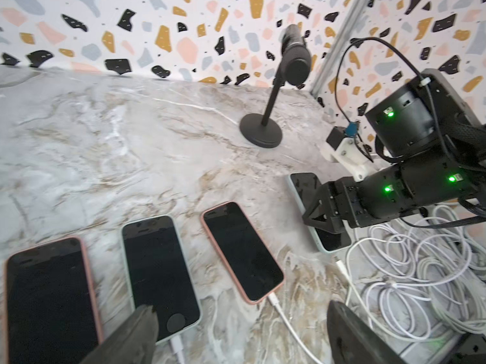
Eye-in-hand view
claw tip to the pink-cased phone at (x=50, y=309) distance = 24.5 cm
the pink phone at (x=242, y=251) along-axis offset from the fingertips = 19.2 cm
